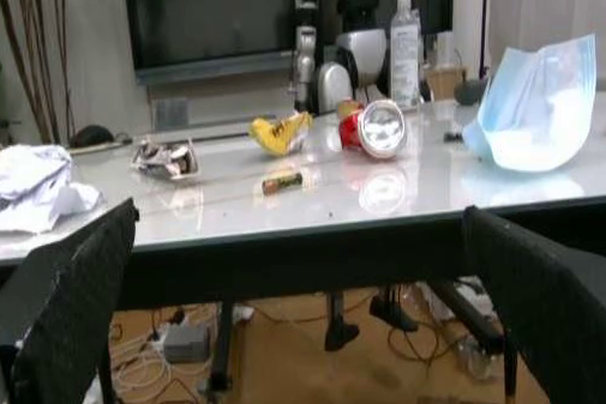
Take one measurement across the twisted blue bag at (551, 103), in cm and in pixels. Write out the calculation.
Actual size: about 9.7 cm
Opposite edges: (497, 74), (591, 124)
Size in the image = sqrt((591 - 497)^2 + (124 - 74)^2) = 106 px
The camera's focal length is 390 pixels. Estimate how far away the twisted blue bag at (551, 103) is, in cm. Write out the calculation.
Distance from the camera = focal length * actual size / size in the image = 390 * 9.7 / 106 = 35.7 cm
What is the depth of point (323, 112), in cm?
108.9
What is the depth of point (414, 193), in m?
0.328
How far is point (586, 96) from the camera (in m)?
0.373
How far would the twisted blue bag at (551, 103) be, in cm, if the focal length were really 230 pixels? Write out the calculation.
Distance from the camera = focal length * actual size / size in the image = 230 * 9.7 / 106 = 21.0 cm
